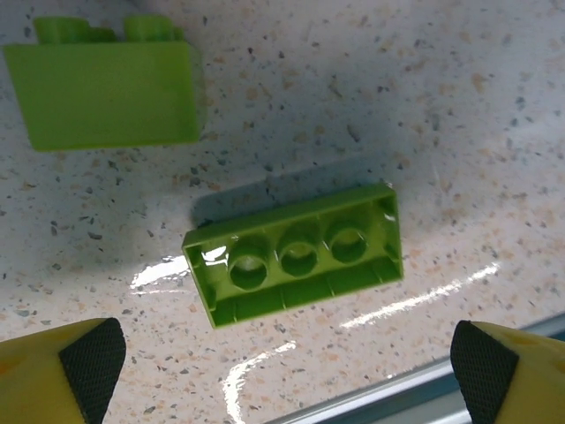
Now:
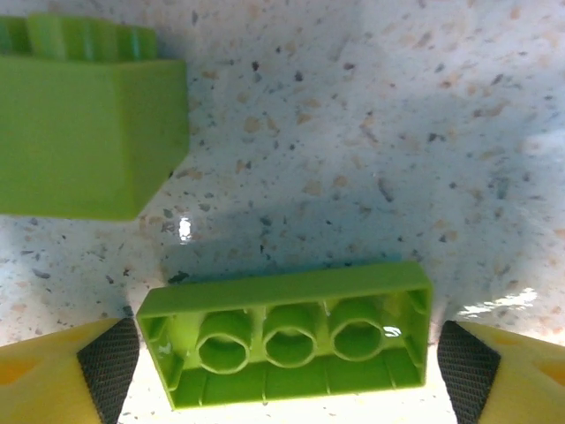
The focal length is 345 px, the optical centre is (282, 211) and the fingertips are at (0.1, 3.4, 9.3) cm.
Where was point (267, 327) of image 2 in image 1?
[280, 246]
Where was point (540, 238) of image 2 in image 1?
[469, 158]
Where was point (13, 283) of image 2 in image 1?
[72, 247]
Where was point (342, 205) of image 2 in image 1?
[323, 148]
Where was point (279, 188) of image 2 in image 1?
[276, 140]
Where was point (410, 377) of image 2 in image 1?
[392, 272]
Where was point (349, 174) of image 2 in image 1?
[325, 123]
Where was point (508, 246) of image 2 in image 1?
[448, 166]
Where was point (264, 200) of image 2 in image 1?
[265, 151]
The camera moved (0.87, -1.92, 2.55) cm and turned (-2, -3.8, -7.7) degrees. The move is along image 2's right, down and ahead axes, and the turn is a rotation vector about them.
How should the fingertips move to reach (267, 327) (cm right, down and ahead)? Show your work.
In image 1: (280, 246)
Lens distortion: small
With the camera's turn undone = (280, 246) rotated by (2, 3.8, 7.7) degrees = (299, 235)
Shift in y = 235 - 327 = -92 px
Pixels from centre = 235 - 211 = 24 px
Depth = (focal length * move down - pixels from centre * move ahead) / shift = (345 * (-1.92) - 24 * 2.55) / (-92) = (-662.4 - 61.2) / (-92) = -723.6 / (-92) = 7.9 cm
Right of the camera = (x - centre x) * depth / focal length = (267 - 282) * 7.9 / 345 = -0.3 cm
Down from the camera = (y - centre y) * depth / focal length = (327 - 211) * 7.9 / 345 = 2.7 cm
From the fingertips = (right, down, depth) - fingertips = (-0.3, 2.7, 7.9) - (0.1, 3.4, 9.3) = (-0.4, -0.7, -1.4) cm
If I closed now, would that point be between the fingertips? maybe
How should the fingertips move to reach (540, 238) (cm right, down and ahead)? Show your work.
In image 1: (469, 158)
Lens distortion: small
With the camera's turn undone = (469, 158) rotated by (2, 3.8, 7.7) degrees = (507, 172)
Shift in y = 172 - 238 = -66 px
Pixels from centre = 172 - 211 = -39 px
Depth = (focal length * move down - pixels from centre * move ahead) / shift = (345 * (-1.92) - (-39) * 2.55) / (-66) = (-662.4 - (-99.45)) / (-66) = -562.95 / (-66) = 8.5 cm
Right of the camera = (x - centre x) * depth / focal length = (540 - 282) * 8.5 / 345 = 6.4 cm
Down from the camera = (y - centre y) * depth / focal length = (238 - 211) * 8.5 / 345 = 0.7 cm
From the fingertips = (right, down, depth) - fingertips = (6.4, 0.7, 8.5) - (0.1, 3.4, 9.3) = (6.3, -2.7, -0.8) cm
If I closed now, would that point be between the fingertips? no
